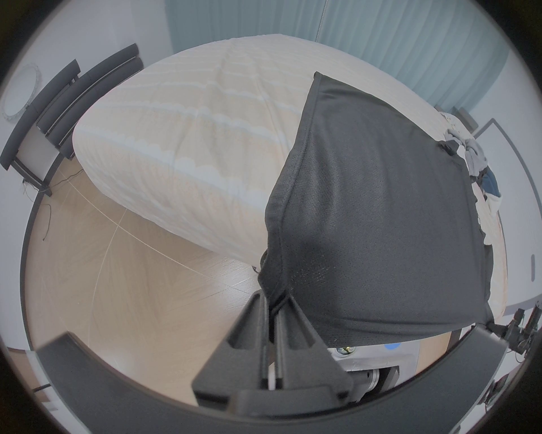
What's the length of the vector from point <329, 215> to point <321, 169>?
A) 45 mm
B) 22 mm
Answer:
A)
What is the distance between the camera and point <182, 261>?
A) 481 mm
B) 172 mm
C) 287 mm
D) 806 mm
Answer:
A)
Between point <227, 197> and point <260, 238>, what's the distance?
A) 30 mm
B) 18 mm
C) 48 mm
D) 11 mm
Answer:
C)
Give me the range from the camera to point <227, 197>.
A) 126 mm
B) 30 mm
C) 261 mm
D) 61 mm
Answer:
A)
